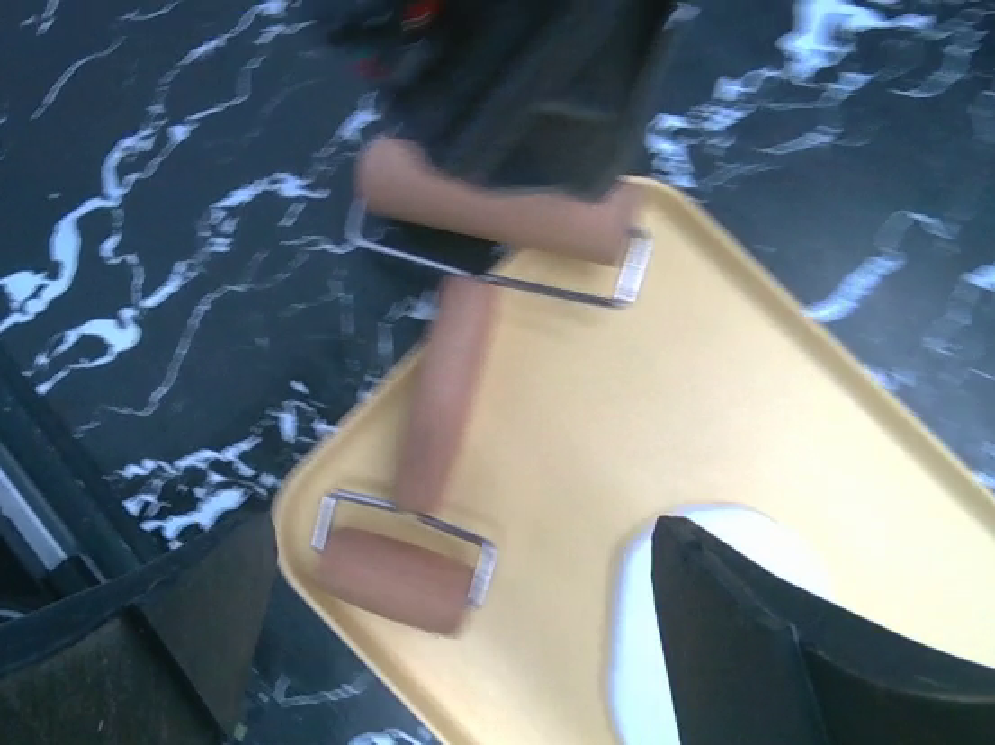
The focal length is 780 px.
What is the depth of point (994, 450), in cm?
31.0
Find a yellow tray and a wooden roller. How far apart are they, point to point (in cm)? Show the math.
Yellow tray: at (684, 400), depth ≈ 31.6 cm
Wooden roller: at (567, 225), depth ≈ 27.8 cm
Difference across the image ≈ 7.9 cm
Depth difference = 31.6 - 27.8 = 3.8 cm
Straight-line distance = sqrt(difference across the image^2 + depth difference^2) = sqrt(7.9^2 + 3.8^2) = 8.8 cm
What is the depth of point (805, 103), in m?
0.32
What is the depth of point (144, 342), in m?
0.34
